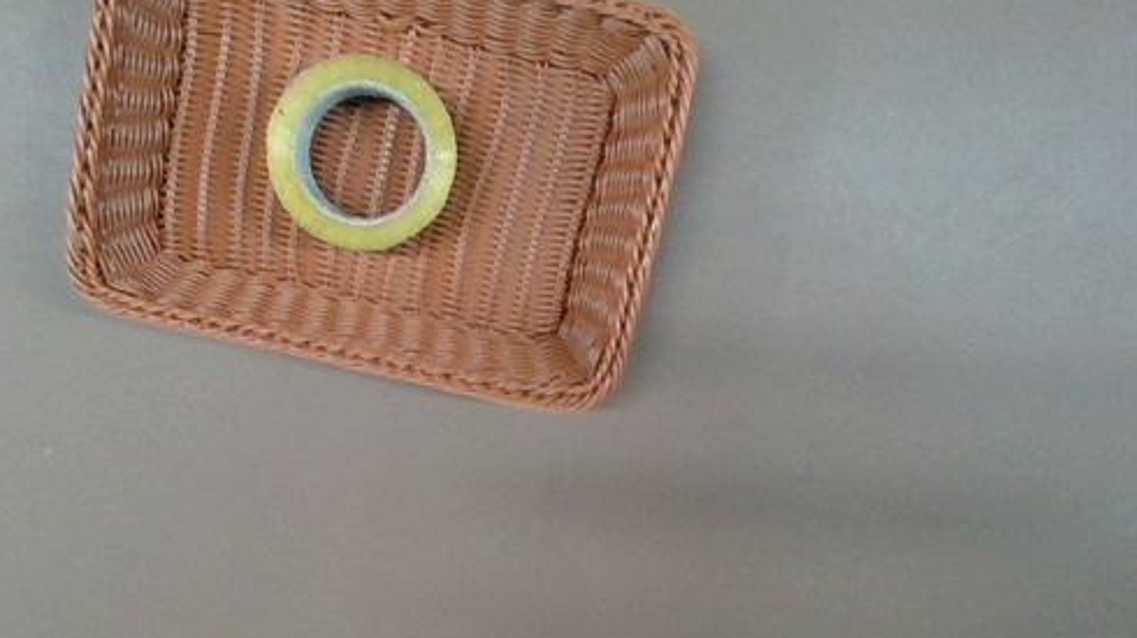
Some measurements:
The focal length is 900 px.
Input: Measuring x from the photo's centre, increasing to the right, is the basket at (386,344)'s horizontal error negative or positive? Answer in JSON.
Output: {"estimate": "negative"}
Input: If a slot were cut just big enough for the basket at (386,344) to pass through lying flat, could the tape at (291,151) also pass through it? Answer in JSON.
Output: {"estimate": "yes"}
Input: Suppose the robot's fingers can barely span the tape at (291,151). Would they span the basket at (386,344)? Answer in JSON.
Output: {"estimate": "no"}
